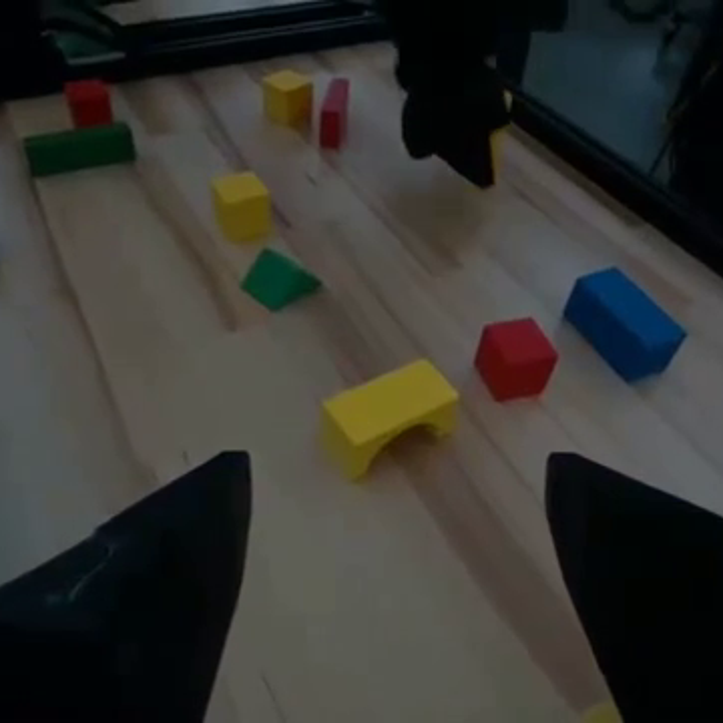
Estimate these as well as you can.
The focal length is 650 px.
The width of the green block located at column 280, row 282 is 3.4 centimetres.
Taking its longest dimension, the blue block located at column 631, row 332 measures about 6.8 centimetres.
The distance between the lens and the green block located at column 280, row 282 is 39.1 centimetres.
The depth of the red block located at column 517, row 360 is 33.3 centimetres.
